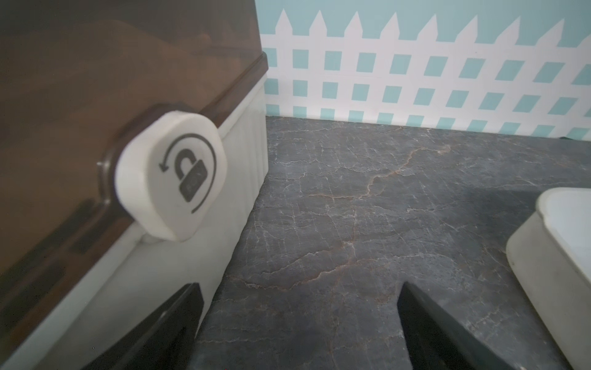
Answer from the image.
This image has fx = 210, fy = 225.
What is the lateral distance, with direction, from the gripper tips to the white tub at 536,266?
right by 19.6 centimetres
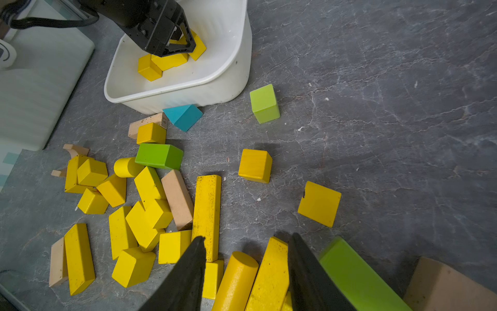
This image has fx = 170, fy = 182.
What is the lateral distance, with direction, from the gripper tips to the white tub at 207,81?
left by 4.5 centimetres
